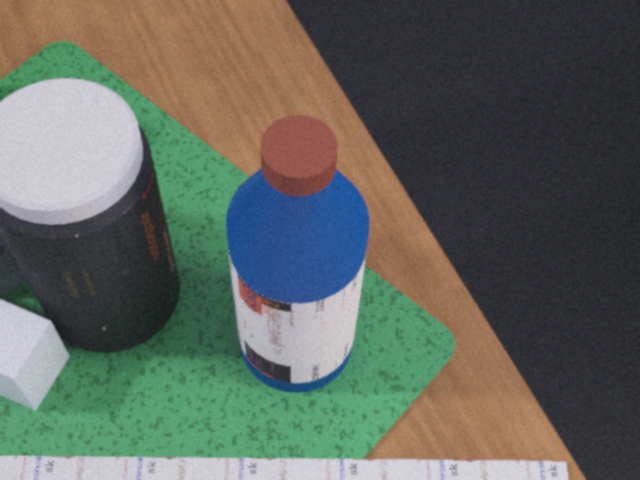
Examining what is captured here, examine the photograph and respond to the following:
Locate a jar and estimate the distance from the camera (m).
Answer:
(86, 214), 0.391 m

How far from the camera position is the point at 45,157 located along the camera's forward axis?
393 mm

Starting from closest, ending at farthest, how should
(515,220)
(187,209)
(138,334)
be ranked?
1. (138,334)
2. (187,209)
3. (515,220)

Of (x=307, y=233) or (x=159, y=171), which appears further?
(x=159, y=171)

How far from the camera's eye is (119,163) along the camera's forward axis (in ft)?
1.286

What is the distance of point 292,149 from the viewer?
1.170 ft

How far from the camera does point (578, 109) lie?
4.517 feet

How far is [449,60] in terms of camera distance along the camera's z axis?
4.651ft

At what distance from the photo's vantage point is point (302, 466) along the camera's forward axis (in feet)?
1.578

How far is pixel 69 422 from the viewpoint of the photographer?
1.606 ft

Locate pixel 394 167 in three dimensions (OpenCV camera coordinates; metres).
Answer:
(0.106, -0.103, 1.315)

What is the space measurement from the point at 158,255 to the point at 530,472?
224mm

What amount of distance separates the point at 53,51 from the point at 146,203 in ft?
0.814

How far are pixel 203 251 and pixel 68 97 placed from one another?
158mm

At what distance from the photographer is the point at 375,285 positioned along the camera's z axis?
0.536m

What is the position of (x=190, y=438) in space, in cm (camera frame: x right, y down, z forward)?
(-6.8, 10.5, 48.7)

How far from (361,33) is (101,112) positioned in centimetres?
108.1

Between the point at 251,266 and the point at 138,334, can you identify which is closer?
the point at 251,266
